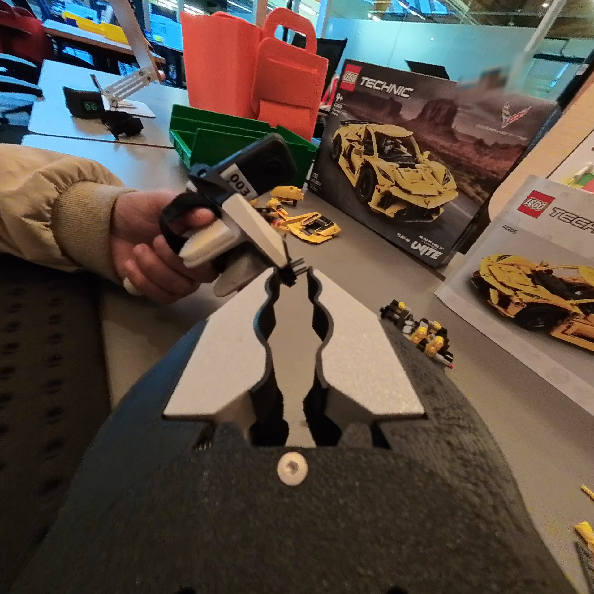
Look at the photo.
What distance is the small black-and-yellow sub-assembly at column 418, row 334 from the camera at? It's roughly 22.8 cm from the lens.
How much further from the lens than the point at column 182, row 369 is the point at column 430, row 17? Estimated 342.7 cm.
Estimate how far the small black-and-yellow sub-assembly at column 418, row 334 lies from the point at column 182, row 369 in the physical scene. About 21.2 cm, straight-line.
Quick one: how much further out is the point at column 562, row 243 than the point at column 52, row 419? 13.2 cm.
